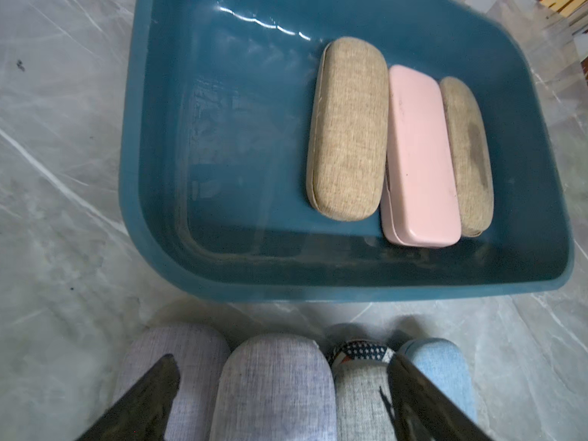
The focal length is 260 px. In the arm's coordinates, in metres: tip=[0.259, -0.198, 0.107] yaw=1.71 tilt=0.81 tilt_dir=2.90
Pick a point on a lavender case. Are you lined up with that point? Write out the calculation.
Lavender case: pixel (274, 394)
Where the gripper would land if lowered straight down: (258, 354)
Error right in the picture: about 0.007 m
Error up in the picture: about -0.016 m
Picture right, in the arm's axes = (cos(yaw), sin(yaw)) = (cos(1.71), sin(1.71)) = (-0.139, 0.990)
Picture up, in the arm's axes = (-sin(yaw), cos(yaw)) = (-0.990, -0.139)
Move = error right * picture right + error up * picture up = 0.007 * (-0.139, 0.990) + (-0.016) * (-0.990, -0.139) = (0.015, 0.009) m
Target = tip + move = (0.259, -0.198) + (0.015, 0.009) = (0.274, -0.189) m
Distance to move = sqrt(0.015^2 + 0.009^2) = 0.017 m
Lined up (within 0.02 m)? 0.017 < 0.02, so yes
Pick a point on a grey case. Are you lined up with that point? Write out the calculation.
Grey case: pixel (359, 407)
Where the gripper would land if lowered straight down: (258, 354)
Error right in the picture: about 0.057 m
Error up in the picture: about -0.028 m
Picture right, in the arm's axes = (cos(yaw), sin(yaw)) = (cos(1.71), sin(1.71)) = (-0.139, 0.990)
Picture up, in the arm's axes = (-sin(yaw), cos(yaw)) = (-0.990, -0.139)
Move = error right * picture right + error up * picture up = 0.057 * (-0.139, 0.990) + (-0.028) * (-0.990, -0.139) = (0.020, 0.060) m
Target = tip + move = (0.259, -0.198) + (0.020, 0.060) = (0.279, -0.138) m
Distance to move = sqrt(0.020^2 + 0.060^2) = 0.063 m
Lined up (within 0.02 m)? 0.063 >= 0.02, so no
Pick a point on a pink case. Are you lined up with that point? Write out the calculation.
Pink case: pixel (418, 158)
Where the gripper would land if lowered straight down: (258, 354)
Error right in the picture: about 0.152 m
Error up in the picture: about 0.139 m
Picture right, in the arm's axes = (cos(yaw), sin(yaw)) = (cos(1.71), sin(1.71)) = (-0.139, 0.990)
Picture up, in the arm's axes = (-sin(yaw), cos(yaw)) = (-0.990, -0.139)
Move = error right * picture right + error up * picture up = 0.152 * (-0.139, 0.990) + 0.139 * (-0.990, -0.139) = (-0.159, 0.131) m
Target = tip + move = (0.259, -0.198) + (-0.159, 0.131) = (0.100, -0.067) m
Distance to move = sqrt((-0.159)^2 + 0.131^2) = 0.206 m
Lined up (within 0.02 m)? 0.206 >= 0.02, so no
